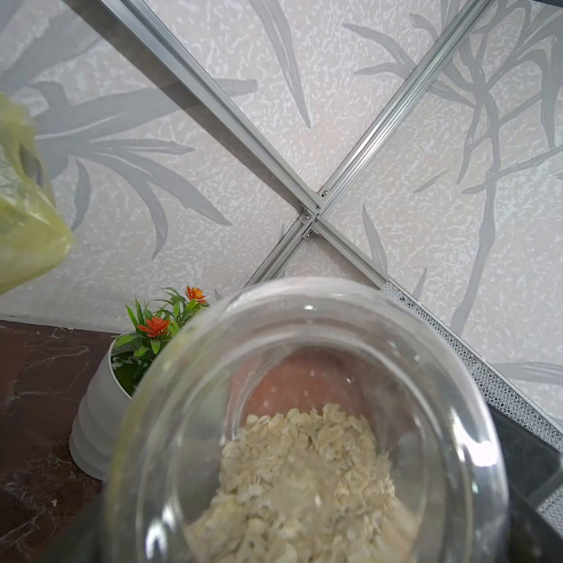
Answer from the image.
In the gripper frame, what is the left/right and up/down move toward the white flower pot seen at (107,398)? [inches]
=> The sideways and vertical offset from the gripper's axis to the white flower pot seen at (107,398) is 8.2 inches to the left and 5.9 inches down.
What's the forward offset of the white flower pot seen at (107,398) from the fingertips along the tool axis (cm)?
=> Projected onto the approach axis, the distance from the fingertips to the white flower pot seen at (107,398) comes to 17.0 centimeters.
